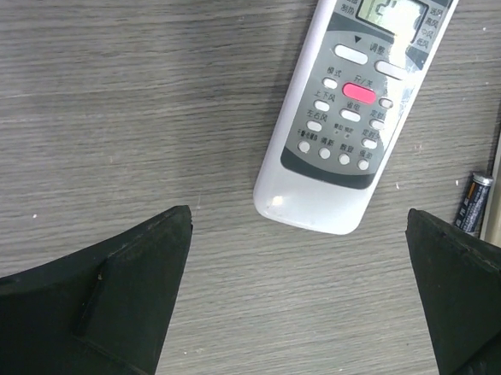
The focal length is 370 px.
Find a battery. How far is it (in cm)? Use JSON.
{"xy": [474, 202], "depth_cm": 19.7}
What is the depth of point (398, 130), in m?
0.165
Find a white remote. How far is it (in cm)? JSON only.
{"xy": [386, 5], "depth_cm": 14.5}
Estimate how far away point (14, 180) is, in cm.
16.0
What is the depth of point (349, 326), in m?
0.226
